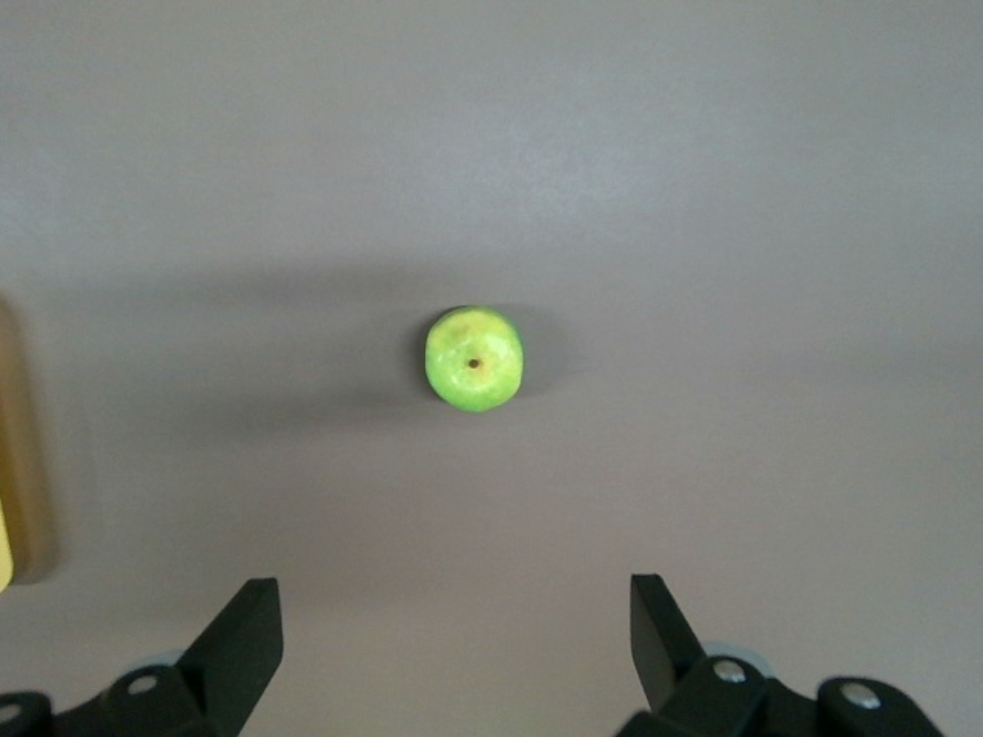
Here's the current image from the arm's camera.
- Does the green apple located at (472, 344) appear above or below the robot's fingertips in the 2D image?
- In the 2D image, the green apple located at (472, 344) is above the robot's fingertips.
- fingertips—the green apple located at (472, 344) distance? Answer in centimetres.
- Estimated at 27.8 cm.
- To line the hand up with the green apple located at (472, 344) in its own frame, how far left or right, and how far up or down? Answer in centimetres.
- It's 0.3 cm to the left and 4.7 cm up.
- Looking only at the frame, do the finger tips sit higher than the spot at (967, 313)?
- No.
